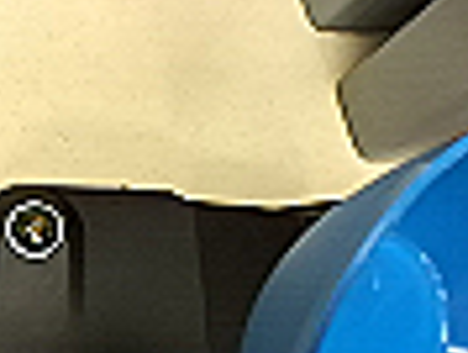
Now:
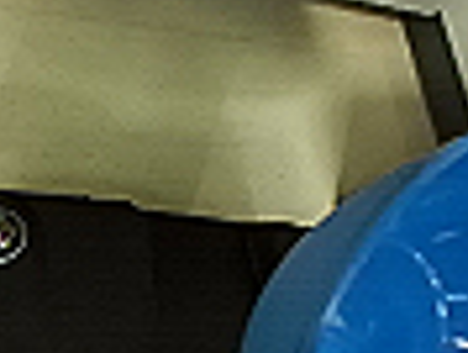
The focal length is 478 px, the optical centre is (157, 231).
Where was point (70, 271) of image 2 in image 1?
[110, 265]
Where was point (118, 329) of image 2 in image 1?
[162, 326]
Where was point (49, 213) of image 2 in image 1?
[87, 204]
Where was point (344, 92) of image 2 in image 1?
hidden
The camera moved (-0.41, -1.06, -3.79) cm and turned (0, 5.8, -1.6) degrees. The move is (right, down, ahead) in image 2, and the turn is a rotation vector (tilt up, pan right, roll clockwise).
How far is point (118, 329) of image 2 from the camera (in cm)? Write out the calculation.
In image 1: (162, 326)
Lens distortion: small
Without the rotation = (162, 326) rotated by (0, -5.8, 1.6) degrees = (111, 326)
Disparity in x = 111 - 118 = -7 px, too small to triangulate
Depth ~ 51.4 cm
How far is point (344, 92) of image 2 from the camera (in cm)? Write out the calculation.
In image 1: hidden, so can't triangulate
Depth ~ 124.6 cm
